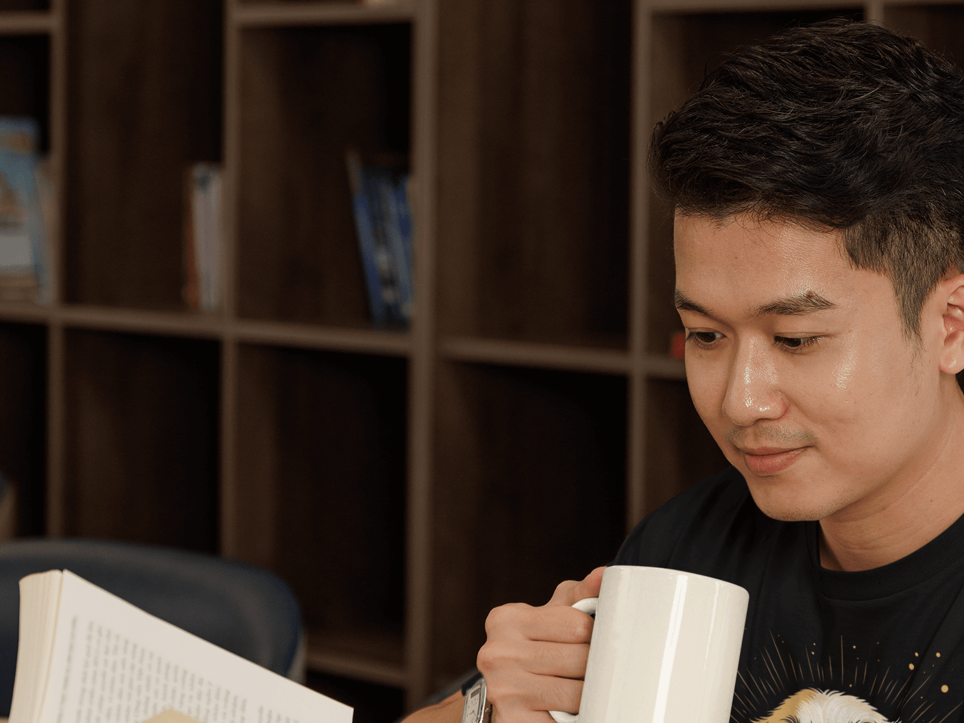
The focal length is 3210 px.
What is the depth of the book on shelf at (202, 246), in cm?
395.3
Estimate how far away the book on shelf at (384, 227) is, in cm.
354.8
